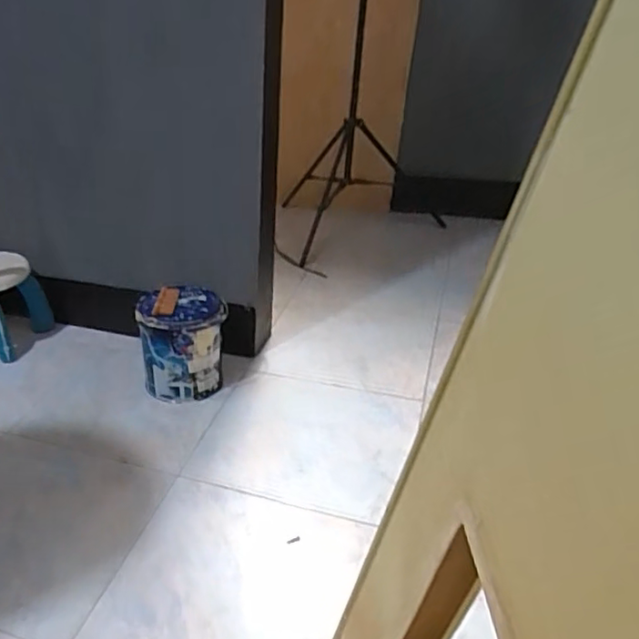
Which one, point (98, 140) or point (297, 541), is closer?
point (297, 541)

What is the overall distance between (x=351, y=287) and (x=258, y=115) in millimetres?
898

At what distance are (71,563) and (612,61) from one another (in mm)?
877

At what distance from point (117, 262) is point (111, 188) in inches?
9.15

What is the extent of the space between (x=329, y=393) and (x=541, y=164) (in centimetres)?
100.4

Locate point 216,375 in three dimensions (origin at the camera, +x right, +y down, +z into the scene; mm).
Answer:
(-232, 125, 1309)

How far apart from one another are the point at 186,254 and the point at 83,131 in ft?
1.252

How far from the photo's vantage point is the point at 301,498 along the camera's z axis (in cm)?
104.7

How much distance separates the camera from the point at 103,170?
4.073 ft

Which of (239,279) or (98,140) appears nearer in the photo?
(98,140)

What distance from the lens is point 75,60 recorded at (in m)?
0.974

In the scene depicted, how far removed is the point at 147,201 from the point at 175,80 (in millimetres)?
382

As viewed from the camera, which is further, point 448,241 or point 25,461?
point 448,241

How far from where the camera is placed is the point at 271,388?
1373 millimetres

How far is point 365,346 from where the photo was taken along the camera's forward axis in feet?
5.098

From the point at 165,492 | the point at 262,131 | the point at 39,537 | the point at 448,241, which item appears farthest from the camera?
the point at 448,241

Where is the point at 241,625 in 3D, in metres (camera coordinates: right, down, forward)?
(-0.107, 0.432, 0.795)

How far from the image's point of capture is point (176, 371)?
1.257m

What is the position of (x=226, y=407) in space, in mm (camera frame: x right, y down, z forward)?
(-203, 190, 1269)

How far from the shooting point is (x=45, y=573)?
0.828m

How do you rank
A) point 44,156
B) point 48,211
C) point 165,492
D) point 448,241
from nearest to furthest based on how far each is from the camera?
point 165,492
point 44,156
point 48,211
point 448,241

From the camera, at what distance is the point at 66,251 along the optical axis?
1.464 metres

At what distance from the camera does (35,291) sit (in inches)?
61.18
